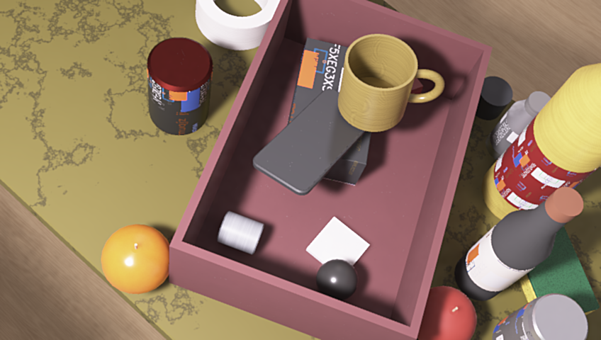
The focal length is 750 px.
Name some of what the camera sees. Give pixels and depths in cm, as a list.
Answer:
- mug [381, 71]: 89.4 cm
- cylinder [493, 98]: 98.4 cm
- ball [336, 279]: 82.8 cm
- can [179, 85]: 83.5 cm

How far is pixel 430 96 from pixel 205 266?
1.056 feet

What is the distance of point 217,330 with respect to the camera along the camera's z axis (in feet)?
2.737

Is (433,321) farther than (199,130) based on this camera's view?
No

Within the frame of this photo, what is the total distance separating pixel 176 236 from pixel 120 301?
88.8 centimetres

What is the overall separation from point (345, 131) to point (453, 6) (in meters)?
1.315

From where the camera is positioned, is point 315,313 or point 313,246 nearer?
point 315,313

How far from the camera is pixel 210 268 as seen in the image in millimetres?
759

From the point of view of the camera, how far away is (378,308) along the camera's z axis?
0.872 metres

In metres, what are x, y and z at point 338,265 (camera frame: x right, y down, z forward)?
(0.042, 0.106, 0.837)

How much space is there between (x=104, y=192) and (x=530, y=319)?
497 mm

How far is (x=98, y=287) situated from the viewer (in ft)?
5.179

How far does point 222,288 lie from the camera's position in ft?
2.637

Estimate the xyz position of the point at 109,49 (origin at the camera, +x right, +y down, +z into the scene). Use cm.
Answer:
(-24.6, -15.4, 96.9)

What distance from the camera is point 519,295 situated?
2.987 ft

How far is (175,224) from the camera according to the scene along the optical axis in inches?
34.65

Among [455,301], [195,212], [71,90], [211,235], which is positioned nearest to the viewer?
[195,212]

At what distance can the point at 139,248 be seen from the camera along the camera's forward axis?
2.589 ft
